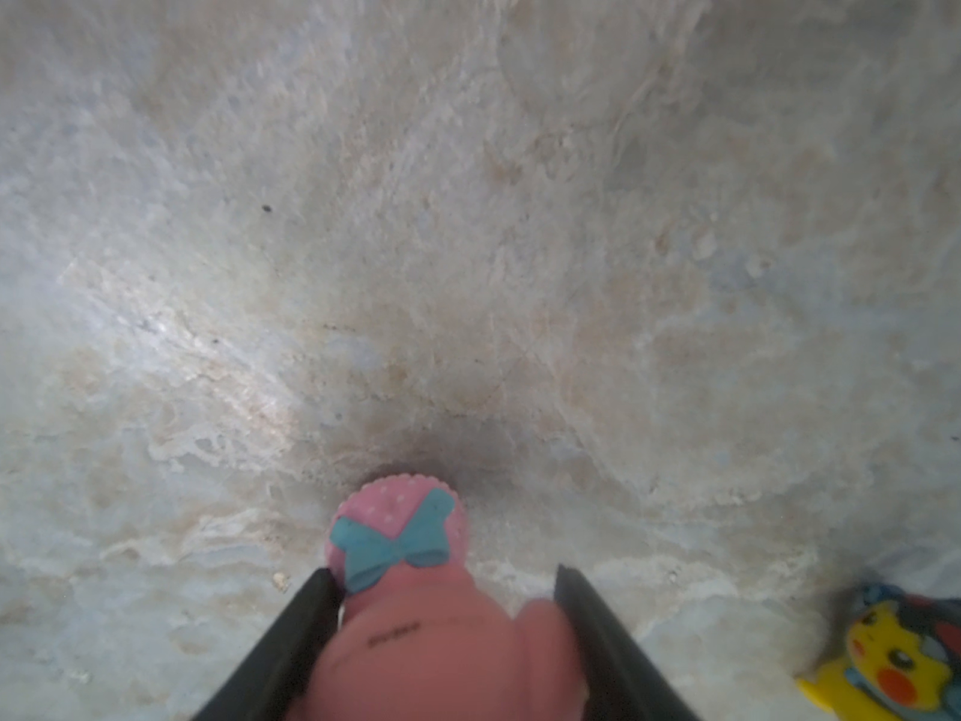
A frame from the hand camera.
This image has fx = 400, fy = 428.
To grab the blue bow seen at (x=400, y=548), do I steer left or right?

left

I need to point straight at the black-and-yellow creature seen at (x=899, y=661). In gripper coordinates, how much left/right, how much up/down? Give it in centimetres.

13.9cm right / 4.6cm down

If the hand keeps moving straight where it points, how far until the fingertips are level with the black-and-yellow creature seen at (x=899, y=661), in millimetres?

12mm

